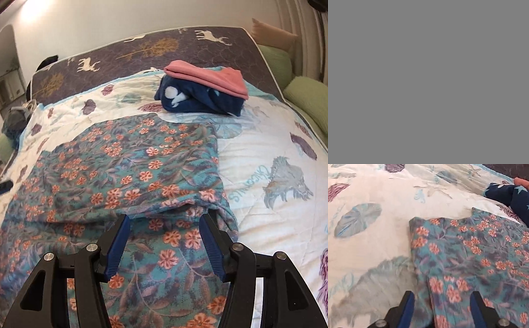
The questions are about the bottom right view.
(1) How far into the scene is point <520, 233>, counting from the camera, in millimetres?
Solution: ~327 mm
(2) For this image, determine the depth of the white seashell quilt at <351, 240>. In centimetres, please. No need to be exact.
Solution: ~22 cm
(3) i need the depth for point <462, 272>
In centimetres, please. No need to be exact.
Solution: ~19 cm
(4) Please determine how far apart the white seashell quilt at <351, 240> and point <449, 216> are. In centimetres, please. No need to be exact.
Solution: ~19 cm
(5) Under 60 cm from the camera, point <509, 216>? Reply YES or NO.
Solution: YES
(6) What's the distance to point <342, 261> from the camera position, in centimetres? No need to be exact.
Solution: ~19 cm
